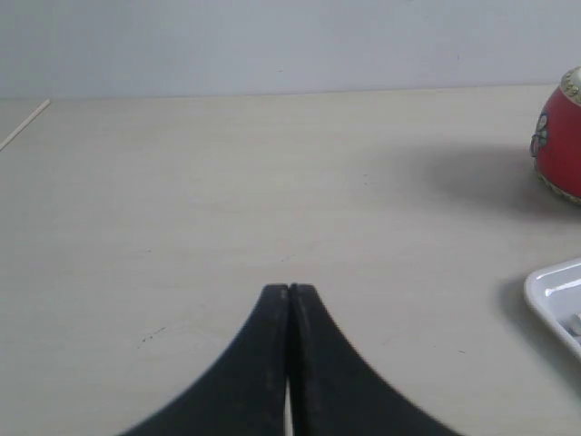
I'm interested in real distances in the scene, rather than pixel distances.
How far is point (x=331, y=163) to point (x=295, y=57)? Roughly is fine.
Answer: 214 millimeters
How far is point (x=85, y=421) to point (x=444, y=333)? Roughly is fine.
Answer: 238 millimeters
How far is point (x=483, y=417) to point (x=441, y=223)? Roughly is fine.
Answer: 179 millimeters
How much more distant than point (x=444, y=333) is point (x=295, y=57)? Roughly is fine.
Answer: I'd say 324 millimeters.
